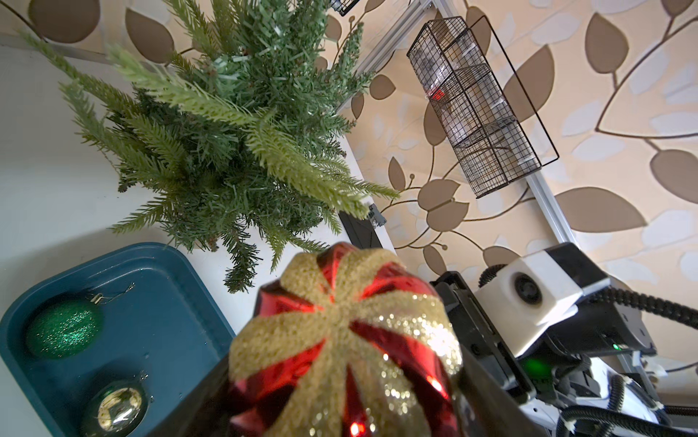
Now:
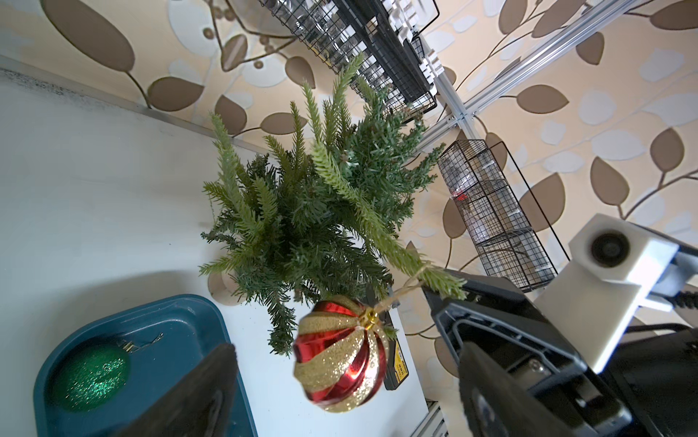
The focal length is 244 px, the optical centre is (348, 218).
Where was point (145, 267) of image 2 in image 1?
[95, 224]
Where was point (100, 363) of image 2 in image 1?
[64, 317]
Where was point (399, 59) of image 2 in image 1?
out of view
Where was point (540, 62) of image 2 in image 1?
out of view
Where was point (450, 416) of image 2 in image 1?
hidden
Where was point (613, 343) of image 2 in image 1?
moved
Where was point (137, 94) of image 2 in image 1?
[17, 24]
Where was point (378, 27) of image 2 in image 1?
out of view
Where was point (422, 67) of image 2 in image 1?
out of view
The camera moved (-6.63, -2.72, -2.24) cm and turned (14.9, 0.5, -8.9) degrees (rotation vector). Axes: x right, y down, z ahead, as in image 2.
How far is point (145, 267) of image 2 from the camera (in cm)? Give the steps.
Match in image 1: (95, 224)
Lens distortion: small
Without the rotation = (95, 224) rotated by (-14.9, -0.5, 8.9) degrees = (83, 248)
Parallax in x = 83 - 145 = -62 px
Pixels from centre = 83 - 348 = -265 px
Depth = (focal length × move right - pixels from centre × move ahead) / parallax = (244 × (-6.63) - (-265) × (-2.24)) / (-62) = (-1617.72 - 593.6) / (-62) = -2211.32 / (-62) = 35.7 cm
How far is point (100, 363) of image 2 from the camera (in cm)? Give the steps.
Match in image 1: (64, 317)
Lens distortion: small, but non-square pixels can throw off triangulation
Estimated depth ≈ 25.5 cm
